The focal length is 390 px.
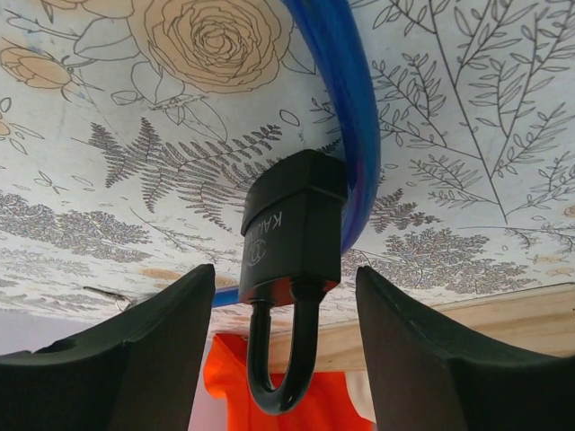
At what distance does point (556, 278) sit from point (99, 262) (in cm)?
32.3

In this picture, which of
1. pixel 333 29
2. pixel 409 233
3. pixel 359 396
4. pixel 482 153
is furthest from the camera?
pixel 359 396

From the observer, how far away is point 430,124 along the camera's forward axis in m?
0.12

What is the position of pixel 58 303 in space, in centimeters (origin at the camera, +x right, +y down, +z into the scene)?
(-26.6, 10.3, 44.8)

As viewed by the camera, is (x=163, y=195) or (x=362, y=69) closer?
(x=362, y=69)

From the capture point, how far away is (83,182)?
0.18 meters

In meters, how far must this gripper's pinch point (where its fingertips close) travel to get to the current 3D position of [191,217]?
0.07

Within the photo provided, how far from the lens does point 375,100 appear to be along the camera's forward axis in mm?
117

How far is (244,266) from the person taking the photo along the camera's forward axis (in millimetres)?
152

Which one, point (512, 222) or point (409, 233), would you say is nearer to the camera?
point (512, 222)

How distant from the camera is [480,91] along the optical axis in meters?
0.11

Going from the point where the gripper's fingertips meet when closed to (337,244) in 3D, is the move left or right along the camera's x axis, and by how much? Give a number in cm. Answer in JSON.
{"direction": "right", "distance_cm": 1.8}

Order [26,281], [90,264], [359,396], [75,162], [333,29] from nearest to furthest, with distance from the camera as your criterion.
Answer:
[333,29]
[75,162]
[90,264]
[26,281]
[359,396]

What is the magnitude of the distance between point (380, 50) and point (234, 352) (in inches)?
19.50

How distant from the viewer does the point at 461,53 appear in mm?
99

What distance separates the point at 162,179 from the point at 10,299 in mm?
400

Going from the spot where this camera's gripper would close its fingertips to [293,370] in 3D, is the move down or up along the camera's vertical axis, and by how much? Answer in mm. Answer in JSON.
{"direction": "down", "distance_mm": 29}

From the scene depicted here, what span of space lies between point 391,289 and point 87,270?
0.28 m

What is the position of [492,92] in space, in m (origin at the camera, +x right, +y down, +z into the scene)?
(0.059, -0.036, 0.110)

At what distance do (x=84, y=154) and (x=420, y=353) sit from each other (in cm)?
14.3

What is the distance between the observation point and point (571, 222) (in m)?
0.18

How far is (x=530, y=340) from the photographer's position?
0.27 m

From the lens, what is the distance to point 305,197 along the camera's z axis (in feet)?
0.45

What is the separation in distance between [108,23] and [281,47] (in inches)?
1.74

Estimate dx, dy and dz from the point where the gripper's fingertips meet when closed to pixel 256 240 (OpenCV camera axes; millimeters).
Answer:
(-11, -11, -1)

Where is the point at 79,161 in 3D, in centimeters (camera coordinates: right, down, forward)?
(-8.6, -2.2, 15.9)

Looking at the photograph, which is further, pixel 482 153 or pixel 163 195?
pixel 163 195
